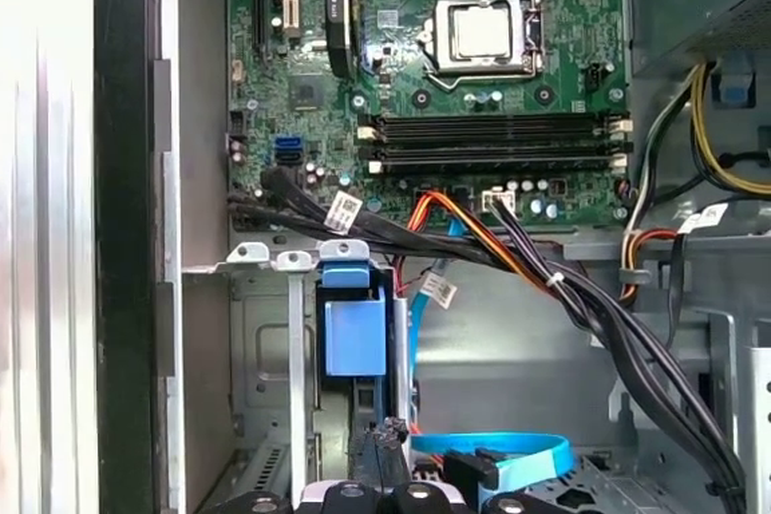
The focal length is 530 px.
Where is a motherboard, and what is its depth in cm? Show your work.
Location: (412, 56)
Edges: (230, 74), (627, 74)
Span in the image = 627 - 230 = 397 px
Actual span: about 24.4 cm
Distance = focal length * actual span / span in the image = 530 * 24.4 / 397 = 32.6 cm
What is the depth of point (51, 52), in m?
0.356
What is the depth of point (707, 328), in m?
0.320
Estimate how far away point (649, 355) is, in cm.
24.2
